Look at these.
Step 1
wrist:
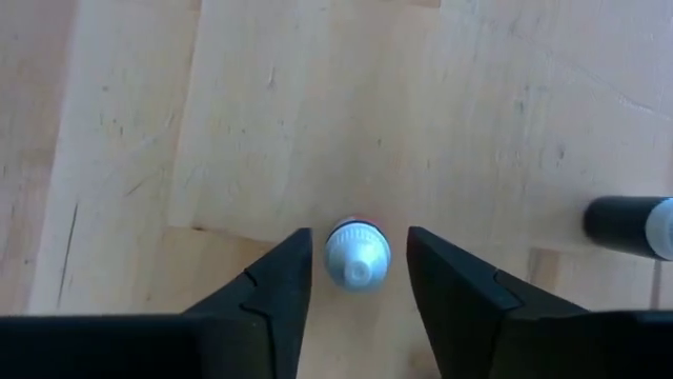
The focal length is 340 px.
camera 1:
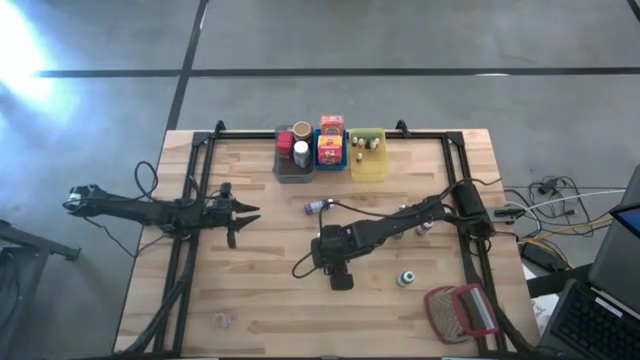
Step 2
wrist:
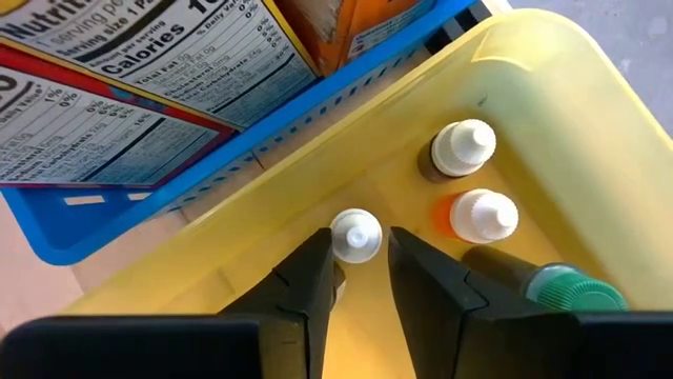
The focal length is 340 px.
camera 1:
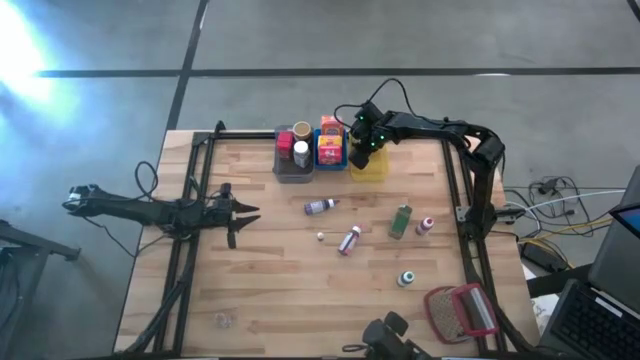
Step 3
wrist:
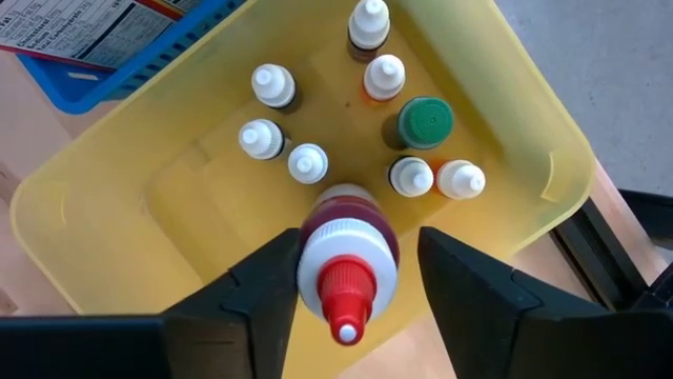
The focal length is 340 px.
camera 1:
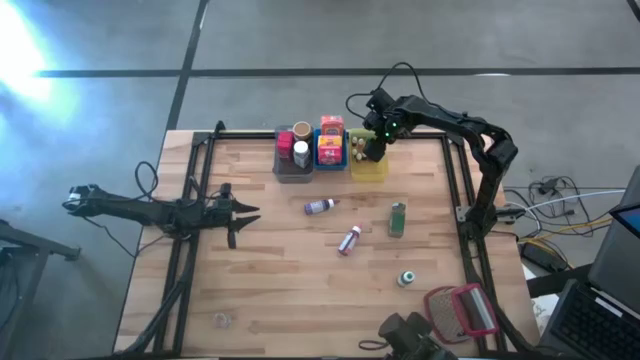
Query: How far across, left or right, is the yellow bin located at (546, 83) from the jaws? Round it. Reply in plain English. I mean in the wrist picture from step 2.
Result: I'd say 5 centimeters to the right.
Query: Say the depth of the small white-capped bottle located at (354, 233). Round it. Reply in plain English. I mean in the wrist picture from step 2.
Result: The depth is 10 centimeters.
